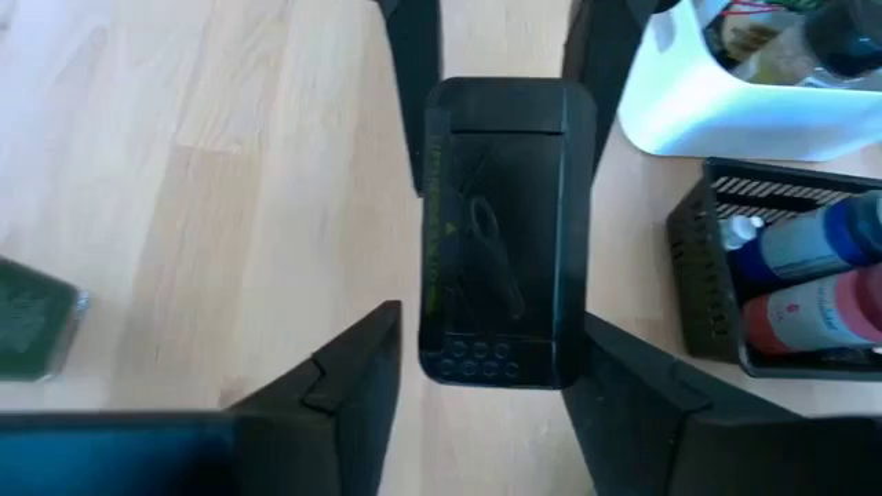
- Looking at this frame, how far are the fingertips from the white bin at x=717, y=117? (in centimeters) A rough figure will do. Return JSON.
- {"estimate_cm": 22}
